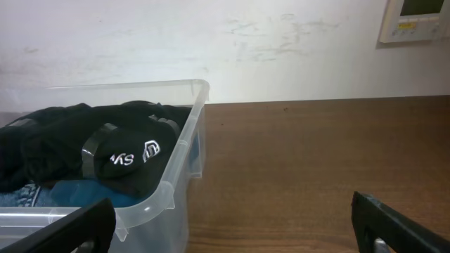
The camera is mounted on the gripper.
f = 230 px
The lateral move that lines the hand up with the container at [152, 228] is 6 cm to the left.
In the wrist view, the vertical jog that puts the tool tip in line with the container is 9 cm down.
The forward distance from the fingertips along the gripper's axis to the container is 7 cm.
